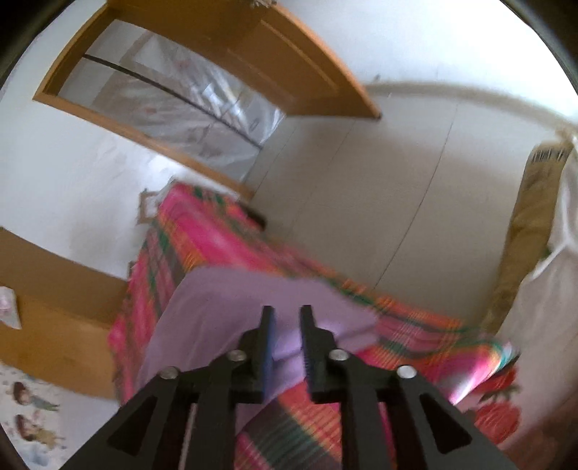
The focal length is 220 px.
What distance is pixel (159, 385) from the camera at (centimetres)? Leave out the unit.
5.8
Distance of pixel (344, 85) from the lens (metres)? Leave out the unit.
0.862
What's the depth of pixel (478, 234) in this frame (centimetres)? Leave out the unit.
54.6
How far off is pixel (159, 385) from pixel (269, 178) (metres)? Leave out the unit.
1.643
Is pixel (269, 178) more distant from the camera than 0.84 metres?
yep
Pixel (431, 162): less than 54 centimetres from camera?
nope
